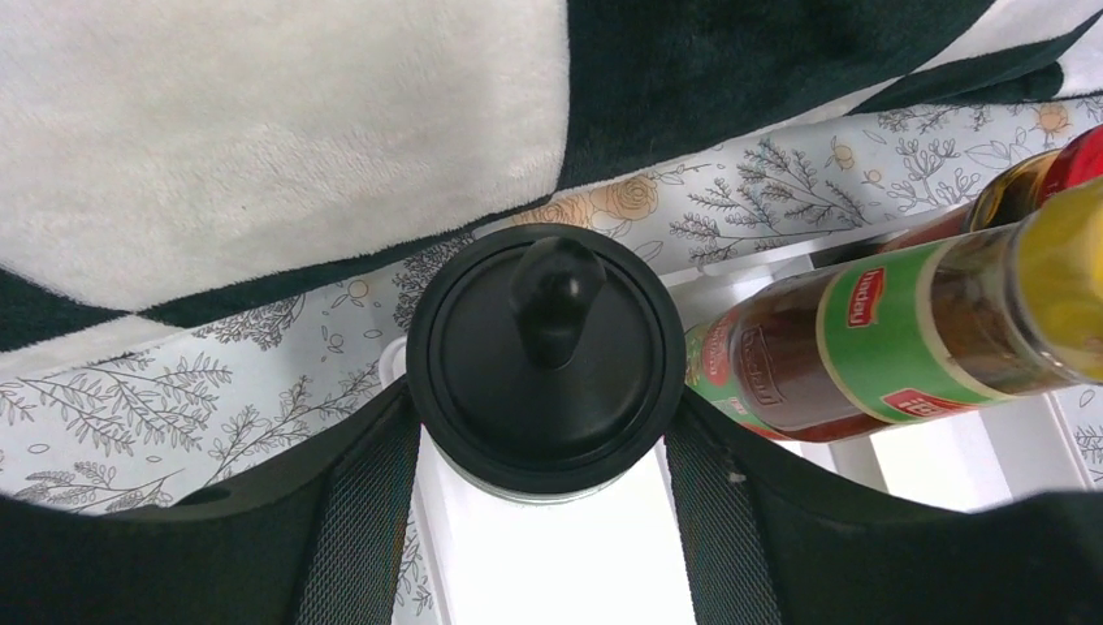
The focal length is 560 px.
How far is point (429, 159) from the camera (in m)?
0.15
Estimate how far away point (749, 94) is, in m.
0.17
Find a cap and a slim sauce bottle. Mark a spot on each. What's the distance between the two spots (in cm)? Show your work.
Cap: pixel (545, 348), depth: about 10.3 cm
Slim sauce bottle: pixel (921, 332), depth: about 10.7 cm
Difference across the image: about 7.2 cm
Depth difference = 10.7 - 10.3 = 0.4 cm
Distance = sqrt(difference across the image^2 + depth difference^2) = sqrt(7.2^2 + 0.4^2) = 7.2 cm
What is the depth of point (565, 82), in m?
0.14
